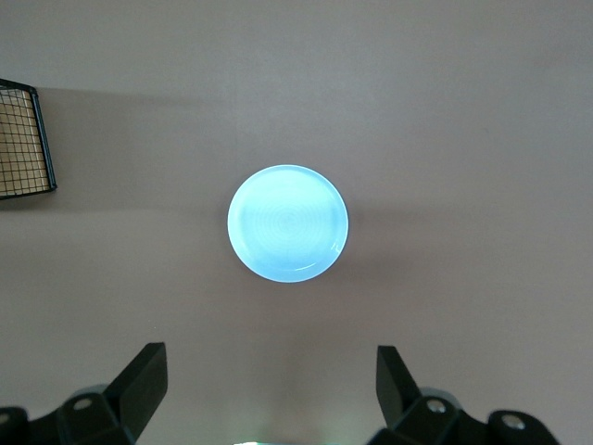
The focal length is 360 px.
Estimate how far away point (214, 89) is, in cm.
53.1
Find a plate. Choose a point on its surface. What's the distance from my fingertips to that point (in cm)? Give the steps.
Where the fingertips would meet: at (275, 354), depth ≈ 16.4 cm
Plate: at (287, 222), depth ≈ 56.9 cm
Forward = object depth − fingertip depth = 56.9 − 16.4 = 40.5 cm
Right of the fingertips ≈ -0.7 cm
Down from the fingertips ≈ -6.1 cm
Total distance = √(forward² + right² + down²) = √(40.5² + (-0.7)² + (-6.1)²) = 41.0 cm
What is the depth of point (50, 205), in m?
0.579
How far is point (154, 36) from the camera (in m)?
0.518
